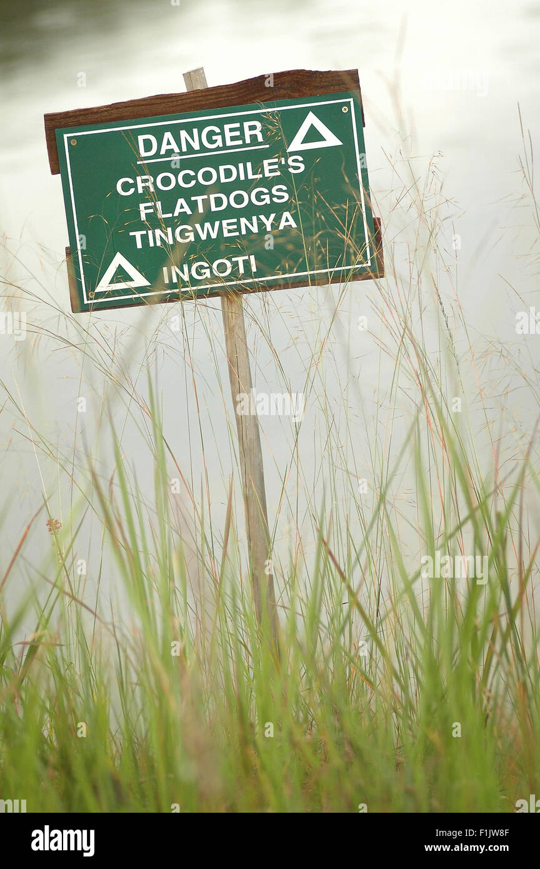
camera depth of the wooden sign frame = 1.7m
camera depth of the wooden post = 1.7m
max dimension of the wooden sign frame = 0.6m
